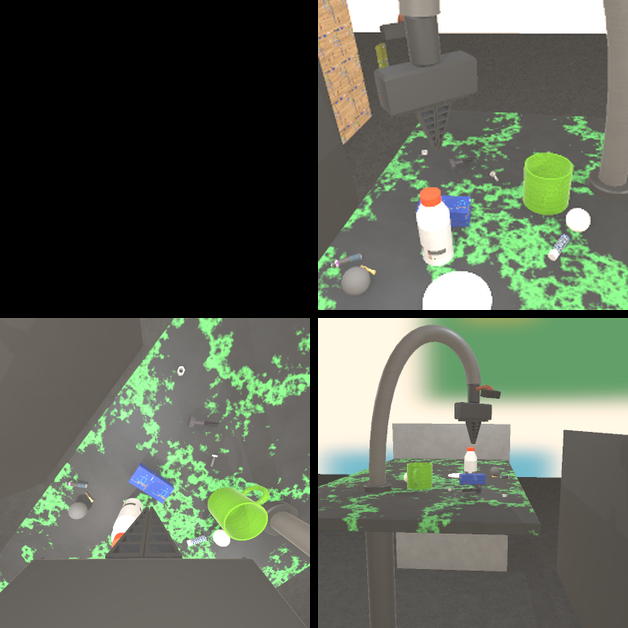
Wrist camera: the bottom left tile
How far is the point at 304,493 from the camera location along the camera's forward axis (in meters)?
0.325

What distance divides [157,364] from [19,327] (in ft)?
1.322

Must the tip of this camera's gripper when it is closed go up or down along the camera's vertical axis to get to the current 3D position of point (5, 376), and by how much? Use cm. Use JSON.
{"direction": "up", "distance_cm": 33.8}

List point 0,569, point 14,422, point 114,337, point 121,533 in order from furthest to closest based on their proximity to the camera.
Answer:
point 114,337, point 14,422, point 0,569, point 121,533

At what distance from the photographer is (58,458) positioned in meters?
0.998

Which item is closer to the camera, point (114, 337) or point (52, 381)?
point (52, 381)

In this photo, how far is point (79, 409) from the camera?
779mm

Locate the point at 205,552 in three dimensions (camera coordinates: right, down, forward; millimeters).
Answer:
(143, 227, 370)

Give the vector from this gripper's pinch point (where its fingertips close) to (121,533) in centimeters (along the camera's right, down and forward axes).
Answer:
(-4.8, 5.0, 4.5)

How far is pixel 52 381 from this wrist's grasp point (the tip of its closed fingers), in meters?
0.670

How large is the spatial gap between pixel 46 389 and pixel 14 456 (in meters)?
0.369

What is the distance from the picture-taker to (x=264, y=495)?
256mm

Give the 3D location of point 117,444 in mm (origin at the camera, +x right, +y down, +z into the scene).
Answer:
(-85, -63, 293)

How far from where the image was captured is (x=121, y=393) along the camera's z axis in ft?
0.876

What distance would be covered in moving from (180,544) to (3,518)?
5.451ft

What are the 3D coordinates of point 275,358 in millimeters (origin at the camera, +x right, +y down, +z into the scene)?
(235, -224, 253)

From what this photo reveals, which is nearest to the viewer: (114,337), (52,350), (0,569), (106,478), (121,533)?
(121,533)

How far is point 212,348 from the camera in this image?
248mm

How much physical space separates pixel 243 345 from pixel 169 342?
141mm

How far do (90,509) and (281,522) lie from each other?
18.00 inches

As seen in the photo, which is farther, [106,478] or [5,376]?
[5,376]

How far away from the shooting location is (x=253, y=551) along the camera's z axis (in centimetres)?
37.0

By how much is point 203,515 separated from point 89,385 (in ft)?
2.759

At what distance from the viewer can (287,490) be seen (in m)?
0.323

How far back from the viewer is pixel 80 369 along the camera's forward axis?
58.4 cm
